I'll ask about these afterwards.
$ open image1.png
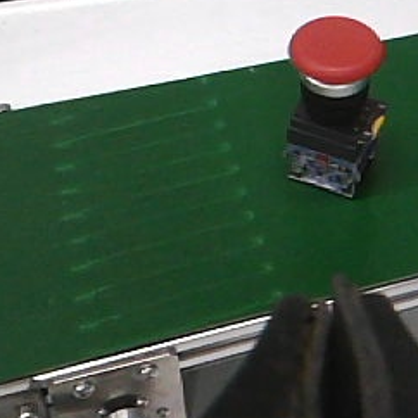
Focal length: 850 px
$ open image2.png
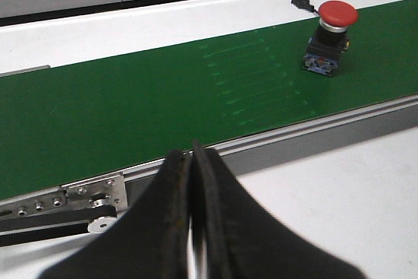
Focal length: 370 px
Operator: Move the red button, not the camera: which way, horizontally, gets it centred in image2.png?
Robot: left
